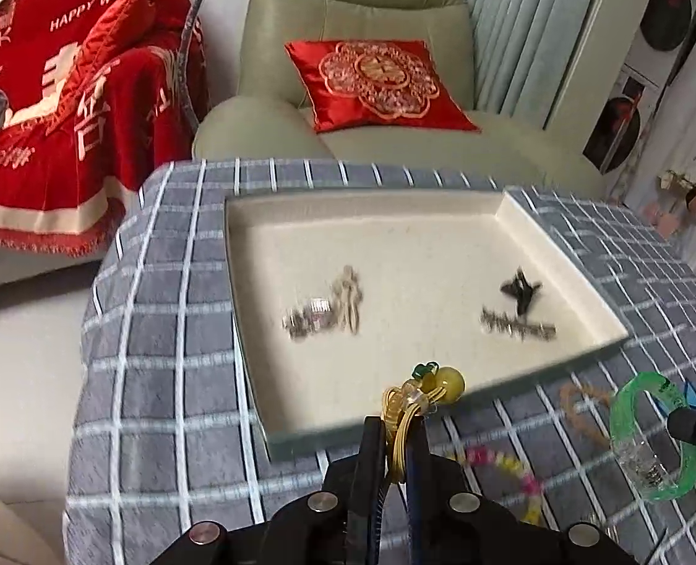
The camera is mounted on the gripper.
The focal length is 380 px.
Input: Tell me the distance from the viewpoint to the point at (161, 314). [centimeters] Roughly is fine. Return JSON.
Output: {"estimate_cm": 24}
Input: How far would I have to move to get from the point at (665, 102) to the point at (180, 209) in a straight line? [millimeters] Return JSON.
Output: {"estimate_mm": 2709}
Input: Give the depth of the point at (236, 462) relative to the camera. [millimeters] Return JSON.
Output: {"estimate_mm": 179}
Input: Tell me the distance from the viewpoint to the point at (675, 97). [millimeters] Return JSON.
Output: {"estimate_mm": 1519}
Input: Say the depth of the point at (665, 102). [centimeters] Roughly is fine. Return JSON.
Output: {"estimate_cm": 159}
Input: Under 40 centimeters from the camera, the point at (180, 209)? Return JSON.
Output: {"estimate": true}
